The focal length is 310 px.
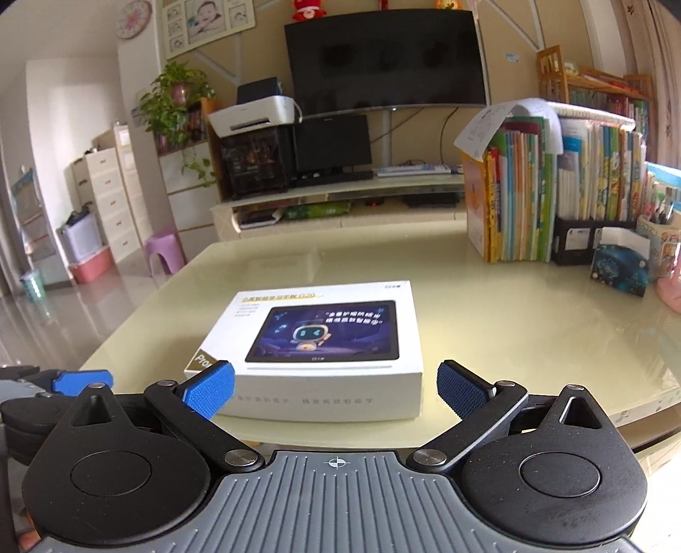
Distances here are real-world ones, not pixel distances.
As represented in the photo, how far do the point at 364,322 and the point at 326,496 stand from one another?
300 mm

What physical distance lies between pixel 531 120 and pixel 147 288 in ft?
6.854

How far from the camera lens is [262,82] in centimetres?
139.9

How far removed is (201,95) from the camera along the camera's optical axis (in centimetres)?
145.6

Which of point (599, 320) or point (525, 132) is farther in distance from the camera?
point (525, 132)

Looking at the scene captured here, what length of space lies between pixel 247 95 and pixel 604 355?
5.849ft

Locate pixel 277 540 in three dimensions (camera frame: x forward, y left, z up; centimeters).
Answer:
(3.7, 0.9, -3.7)

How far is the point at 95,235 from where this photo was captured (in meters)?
2.172

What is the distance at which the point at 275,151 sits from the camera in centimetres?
155.7

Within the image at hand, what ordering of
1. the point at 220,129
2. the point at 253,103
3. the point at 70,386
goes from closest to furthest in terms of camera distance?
the point at 70,386 < the point at 253,103 < the point at 220,129

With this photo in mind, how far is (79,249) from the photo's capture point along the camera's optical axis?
2.015 metres

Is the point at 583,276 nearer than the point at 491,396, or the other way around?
the point at 491,396

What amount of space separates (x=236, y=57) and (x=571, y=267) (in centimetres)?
195.3

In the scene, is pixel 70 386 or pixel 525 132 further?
pixel 525 132

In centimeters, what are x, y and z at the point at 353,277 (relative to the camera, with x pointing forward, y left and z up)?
(59.5, -3.1, 2.7)

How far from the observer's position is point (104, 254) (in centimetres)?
226.2

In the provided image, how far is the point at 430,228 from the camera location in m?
0.769

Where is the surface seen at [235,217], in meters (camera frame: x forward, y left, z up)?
(1.573, 0.530, 0.389)

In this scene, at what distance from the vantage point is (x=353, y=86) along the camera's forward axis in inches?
56.16

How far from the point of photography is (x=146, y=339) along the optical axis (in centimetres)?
50.2

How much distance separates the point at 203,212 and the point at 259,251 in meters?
1.145

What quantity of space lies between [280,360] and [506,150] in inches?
19.53

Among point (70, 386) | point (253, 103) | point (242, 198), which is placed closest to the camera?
point (70, 386)
